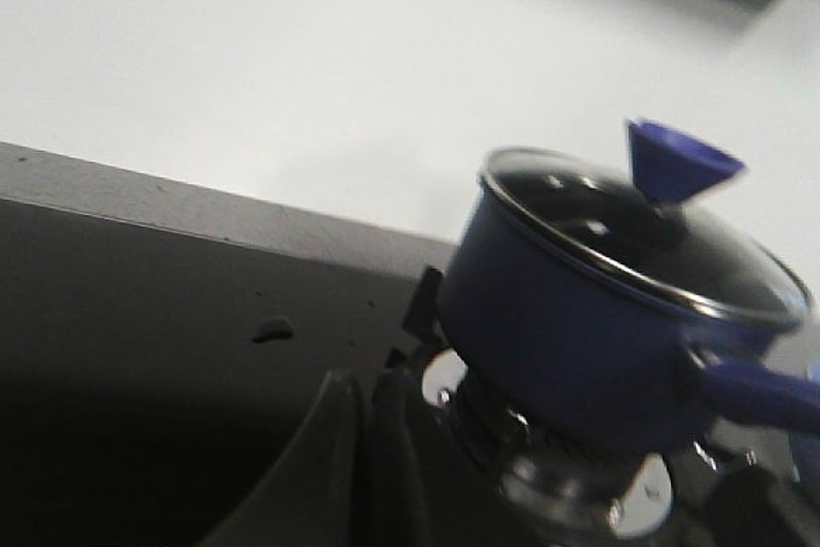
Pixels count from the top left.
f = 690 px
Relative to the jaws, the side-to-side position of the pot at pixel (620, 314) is 107 millimetres to the right.
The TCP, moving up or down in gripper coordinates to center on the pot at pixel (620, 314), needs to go 66 millimetres down.
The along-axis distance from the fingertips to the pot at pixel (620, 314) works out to 161 millimetres.
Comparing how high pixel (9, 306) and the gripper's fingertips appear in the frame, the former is higher.
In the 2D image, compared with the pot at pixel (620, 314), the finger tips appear lower.
